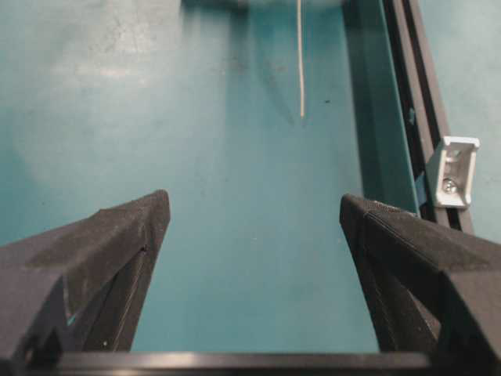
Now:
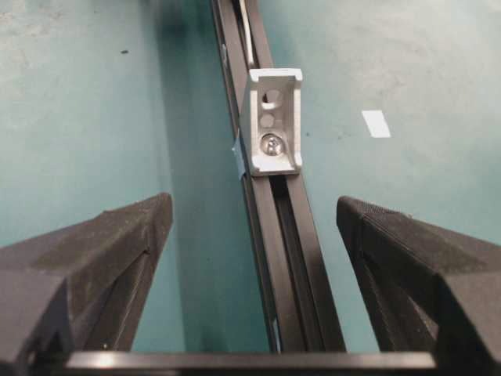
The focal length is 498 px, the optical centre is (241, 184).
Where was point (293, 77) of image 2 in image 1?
[473, 144]
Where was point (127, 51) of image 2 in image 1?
[329, 101]
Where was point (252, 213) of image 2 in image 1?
hidden
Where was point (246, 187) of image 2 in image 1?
[426, 213]
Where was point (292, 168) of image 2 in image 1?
[463, 204]
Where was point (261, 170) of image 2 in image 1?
[442, 203]
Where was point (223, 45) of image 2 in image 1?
[411, 109]
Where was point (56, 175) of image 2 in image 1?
[286, 187]
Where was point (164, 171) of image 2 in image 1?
[359, 193]
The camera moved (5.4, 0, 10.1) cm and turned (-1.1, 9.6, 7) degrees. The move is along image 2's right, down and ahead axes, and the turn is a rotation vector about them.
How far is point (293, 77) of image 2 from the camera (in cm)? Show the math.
Match in image 1: (473, 144)
Lens distortion: small
With the camera's turn undone = (473, 144) rotated by (1.1, -9.6, -7) degrees = (372, 116)
Shift in x = 372 - 293 = 79 px
Pixels from centre = 372 - 241 = 131 px
Depth = (focal length * move right - pixels from centre * move ahead) / shift = (498 * 5.4 - 131 * 10.1) / 79 = (2689.2 - 1323.1) / 79 = 1366.1 / 79 = 17.3 cm
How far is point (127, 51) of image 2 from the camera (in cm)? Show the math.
Match in image 1: (329, 101)
Lens distortion: small
With the camera's turn undone = (329, 101) rotated by (1.1, -9.6, -7) degrees = (234, 87)
Shift in x = 234 - 127 = 107 px
Pixels from centre = 234 - 241 = -7 px
Depth = (focal length * move right - pixels from centre * move ahead) / shift = (498 * 5.4 - (-7) * 10.1) / 107 = (2689.2 - (-70.7)) / 107 = 2759.9 / 107 = 25.8 cm
